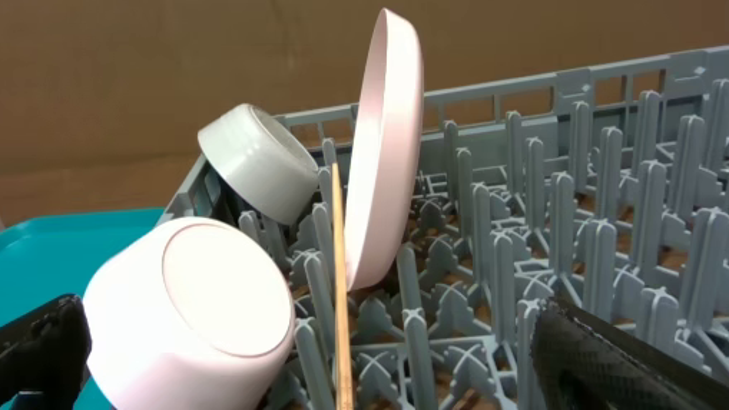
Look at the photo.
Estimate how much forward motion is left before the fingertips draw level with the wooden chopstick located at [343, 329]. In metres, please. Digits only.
0.130
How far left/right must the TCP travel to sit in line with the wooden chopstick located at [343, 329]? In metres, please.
right 0.019
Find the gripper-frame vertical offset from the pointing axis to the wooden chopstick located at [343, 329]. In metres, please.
down 0.135
